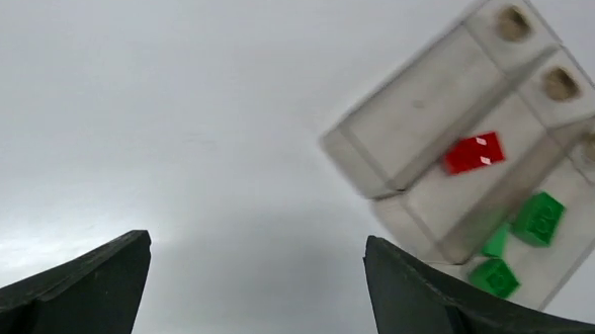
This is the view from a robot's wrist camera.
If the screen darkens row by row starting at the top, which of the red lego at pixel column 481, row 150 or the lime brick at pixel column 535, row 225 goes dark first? The red lego
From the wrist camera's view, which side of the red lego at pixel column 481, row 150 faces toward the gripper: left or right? Left
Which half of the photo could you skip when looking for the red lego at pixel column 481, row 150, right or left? Left
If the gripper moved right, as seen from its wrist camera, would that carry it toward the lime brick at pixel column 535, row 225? Yes
